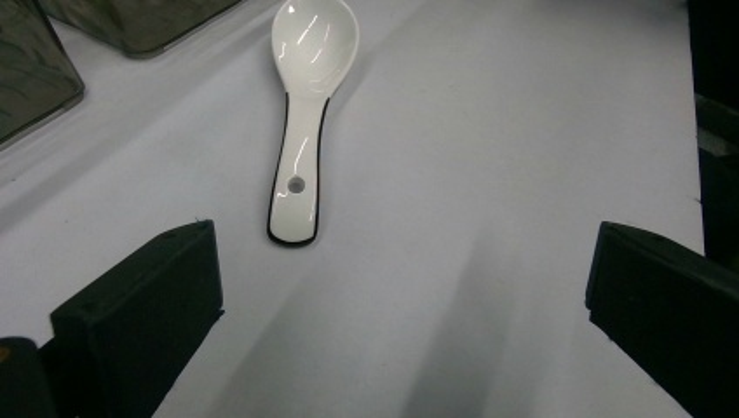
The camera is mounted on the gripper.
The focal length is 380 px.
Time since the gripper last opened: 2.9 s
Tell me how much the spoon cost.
I can't tell the spoon's price from the photo.
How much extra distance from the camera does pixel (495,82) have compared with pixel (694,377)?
148 millimetres
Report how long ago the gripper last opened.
2.9 s
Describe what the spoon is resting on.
The spoon is resting on a flat, pale grey or white surface.
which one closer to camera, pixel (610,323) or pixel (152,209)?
pixel (610,323)
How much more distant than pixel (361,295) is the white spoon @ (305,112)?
27 millimetres
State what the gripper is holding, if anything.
The gripper is not holding anything; its jaws are open and empty.
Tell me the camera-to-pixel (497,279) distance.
137 millimetres
